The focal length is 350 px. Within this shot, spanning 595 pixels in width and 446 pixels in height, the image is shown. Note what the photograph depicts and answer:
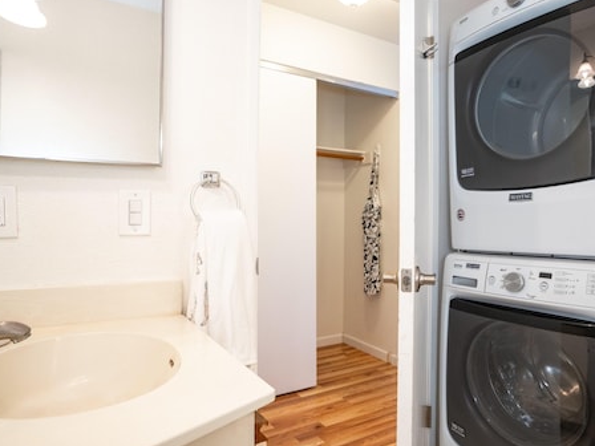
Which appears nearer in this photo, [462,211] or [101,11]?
[101,11]

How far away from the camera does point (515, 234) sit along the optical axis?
1.13 meters

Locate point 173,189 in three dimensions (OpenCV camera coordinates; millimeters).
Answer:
(-400, -110, 1168)

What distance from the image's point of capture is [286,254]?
7.48ft

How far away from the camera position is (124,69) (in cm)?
112

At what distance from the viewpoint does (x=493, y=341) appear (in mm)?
1114

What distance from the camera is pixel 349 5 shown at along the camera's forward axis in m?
2.12

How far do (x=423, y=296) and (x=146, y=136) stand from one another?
1147mm

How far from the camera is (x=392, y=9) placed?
2162mm

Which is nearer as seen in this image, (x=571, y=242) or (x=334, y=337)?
(x=571, y=242)

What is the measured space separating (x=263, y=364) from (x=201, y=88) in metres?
1.68

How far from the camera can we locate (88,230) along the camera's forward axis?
1070 mm

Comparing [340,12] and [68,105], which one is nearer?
[68,105]

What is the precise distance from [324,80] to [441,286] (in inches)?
64.0

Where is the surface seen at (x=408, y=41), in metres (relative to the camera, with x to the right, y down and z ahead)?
(0.30, -0.48, 0.90)

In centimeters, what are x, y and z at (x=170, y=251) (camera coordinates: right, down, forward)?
(-41, 9, 116)

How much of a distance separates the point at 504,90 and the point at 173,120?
1148 millimetres

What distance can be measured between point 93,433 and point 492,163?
1305 mm

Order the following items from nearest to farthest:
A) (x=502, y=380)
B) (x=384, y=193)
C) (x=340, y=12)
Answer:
(x=502, y=380) < (x=340, y=12) < (x=384, y=193)

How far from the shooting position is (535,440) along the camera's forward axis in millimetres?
994

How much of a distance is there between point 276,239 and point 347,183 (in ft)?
3.88

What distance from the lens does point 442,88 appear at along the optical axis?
1.44 meters

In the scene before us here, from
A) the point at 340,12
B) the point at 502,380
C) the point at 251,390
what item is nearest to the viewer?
the point at 251,390
